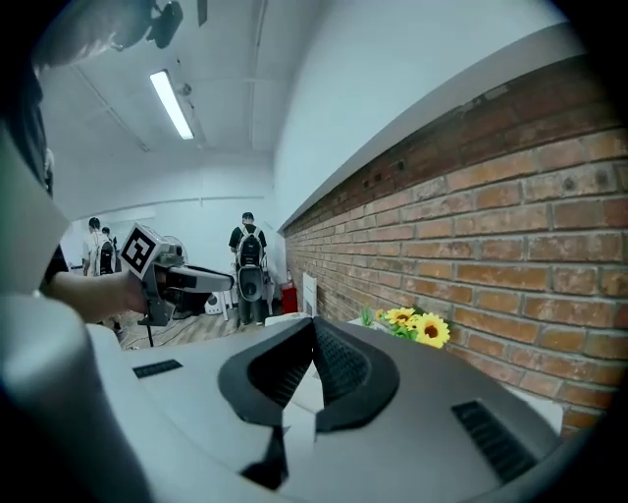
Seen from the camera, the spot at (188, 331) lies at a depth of 5.4 feet.
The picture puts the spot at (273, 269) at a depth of 9.2 feet.
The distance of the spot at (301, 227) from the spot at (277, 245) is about 4.4 feet.
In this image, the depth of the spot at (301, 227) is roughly 5.5 feet.
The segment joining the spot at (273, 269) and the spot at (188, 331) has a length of 5.8 feet.
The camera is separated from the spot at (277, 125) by 6.8 feet.
